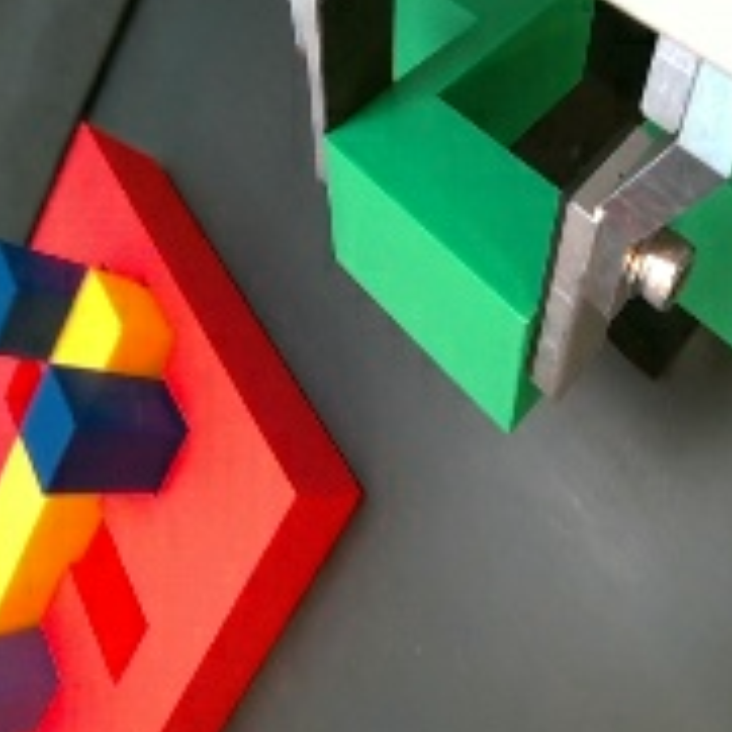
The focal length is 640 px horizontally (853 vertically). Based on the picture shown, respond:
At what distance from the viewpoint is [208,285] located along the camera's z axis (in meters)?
0.345

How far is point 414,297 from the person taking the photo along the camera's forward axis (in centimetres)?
15.8

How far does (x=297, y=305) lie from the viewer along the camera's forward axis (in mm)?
347

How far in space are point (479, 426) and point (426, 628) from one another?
0.073 m

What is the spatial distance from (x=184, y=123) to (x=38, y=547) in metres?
0.210

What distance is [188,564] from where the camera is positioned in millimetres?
300

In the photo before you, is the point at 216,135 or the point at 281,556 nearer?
the point at 281,556

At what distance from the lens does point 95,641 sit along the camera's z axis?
0.332 m

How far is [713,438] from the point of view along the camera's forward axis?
8.92 inches

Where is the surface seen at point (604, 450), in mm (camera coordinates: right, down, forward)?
(96, 26, 249)

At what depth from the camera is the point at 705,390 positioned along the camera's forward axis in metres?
0.230

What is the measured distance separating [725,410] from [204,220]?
0.298 m

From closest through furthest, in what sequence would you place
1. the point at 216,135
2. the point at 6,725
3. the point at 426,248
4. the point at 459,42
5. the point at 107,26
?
the point at 426,248, the point at 459,42, the point at 6,725, the point at 216,135, the point at 107,26

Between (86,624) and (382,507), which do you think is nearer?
(382,507)

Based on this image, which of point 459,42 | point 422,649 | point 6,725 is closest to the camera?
point 459,42

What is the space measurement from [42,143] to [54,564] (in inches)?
9.74

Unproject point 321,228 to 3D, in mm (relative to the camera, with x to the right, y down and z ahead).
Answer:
(-23, -55, 342)

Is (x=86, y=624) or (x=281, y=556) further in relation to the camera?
(x=86, y=624)

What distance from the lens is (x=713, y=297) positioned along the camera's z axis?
6.31 inches

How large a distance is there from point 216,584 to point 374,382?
0.101 m

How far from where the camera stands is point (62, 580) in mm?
354

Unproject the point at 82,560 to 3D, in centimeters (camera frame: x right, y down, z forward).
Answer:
(-15.7, 8.1, 36.0)

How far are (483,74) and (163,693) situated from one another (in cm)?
25.0
